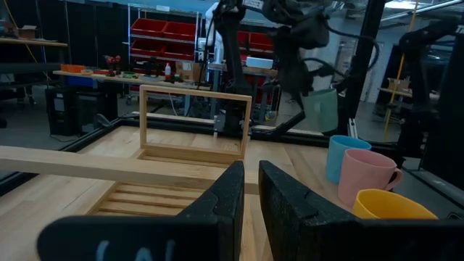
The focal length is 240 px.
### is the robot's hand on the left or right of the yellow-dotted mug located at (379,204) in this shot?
Left.

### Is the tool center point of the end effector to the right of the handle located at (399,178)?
No.

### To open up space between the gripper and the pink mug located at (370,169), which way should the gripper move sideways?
Left.

